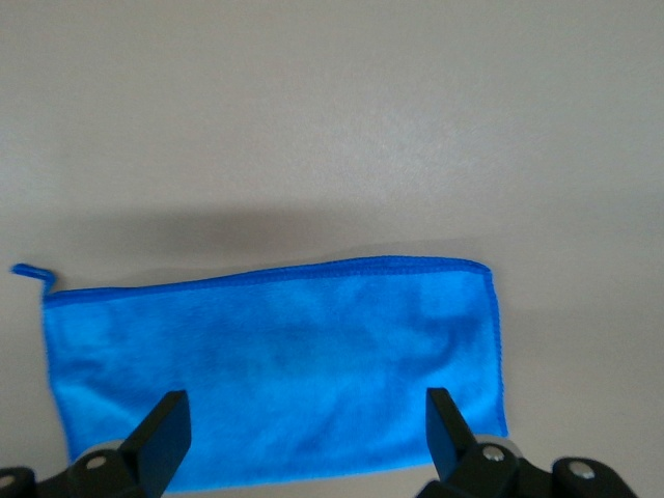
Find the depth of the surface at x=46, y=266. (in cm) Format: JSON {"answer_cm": 25.2}
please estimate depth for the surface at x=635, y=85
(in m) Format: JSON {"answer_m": 0.246}
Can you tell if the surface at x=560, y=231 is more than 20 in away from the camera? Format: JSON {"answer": false}
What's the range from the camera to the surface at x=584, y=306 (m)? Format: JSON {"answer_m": 0.264}
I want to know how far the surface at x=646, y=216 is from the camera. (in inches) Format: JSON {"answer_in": 10.1}
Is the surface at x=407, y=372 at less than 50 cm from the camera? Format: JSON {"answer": true}
